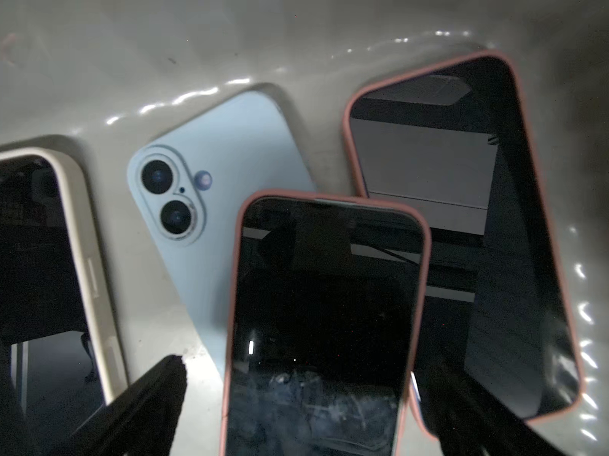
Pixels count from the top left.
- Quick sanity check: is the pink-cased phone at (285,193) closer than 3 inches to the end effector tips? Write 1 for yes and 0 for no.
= 1
